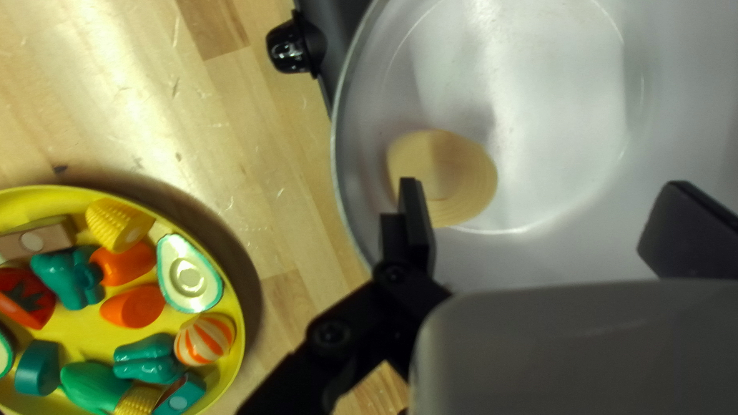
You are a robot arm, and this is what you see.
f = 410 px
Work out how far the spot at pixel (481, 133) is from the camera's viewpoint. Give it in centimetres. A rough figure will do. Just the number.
22
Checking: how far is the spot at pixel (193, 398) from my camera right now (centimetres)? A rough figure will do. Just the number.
36
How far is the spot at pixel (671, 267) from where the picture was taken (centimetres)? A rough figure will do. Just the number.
13
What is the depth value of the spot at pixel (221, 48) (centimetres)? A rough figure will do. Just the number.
28
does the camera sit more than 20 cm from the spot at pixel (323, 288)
yes
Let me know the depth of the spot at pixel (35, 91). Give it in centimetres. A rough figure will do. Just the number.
28
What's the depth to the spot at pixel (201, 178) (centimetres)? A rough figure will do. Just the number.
32
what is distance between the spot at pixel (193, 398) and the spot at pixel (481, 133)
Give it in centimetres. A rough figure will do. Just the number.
33
